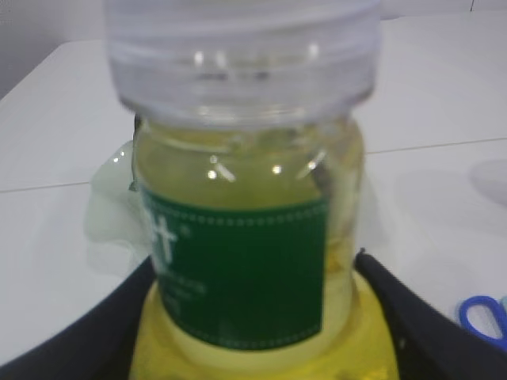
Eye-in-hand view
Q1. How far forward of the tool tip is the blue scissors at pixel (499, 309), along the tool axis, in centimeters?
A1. Close to 10.2 cm.

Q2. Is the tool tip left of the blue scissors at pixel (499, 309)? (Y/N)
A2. Y.

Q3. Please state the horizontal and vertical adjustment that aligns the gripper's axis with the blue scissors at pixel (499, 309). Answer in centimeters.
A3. Go 15.3 cm to the right and 9.5 cm down.

